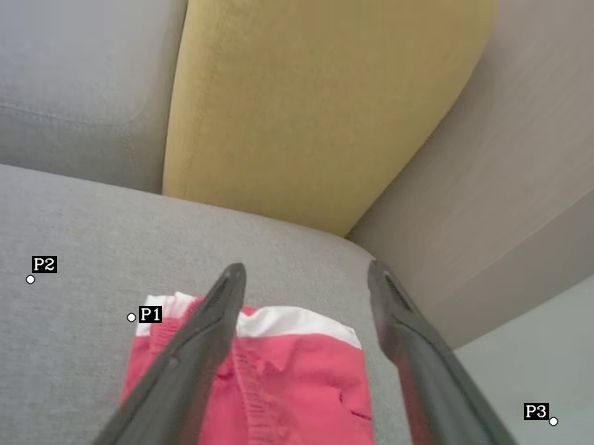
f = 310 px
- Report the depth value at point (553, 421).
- 0.453 m
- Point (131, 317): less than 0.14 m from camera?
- no
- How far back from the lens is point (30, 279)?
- 0.189 m
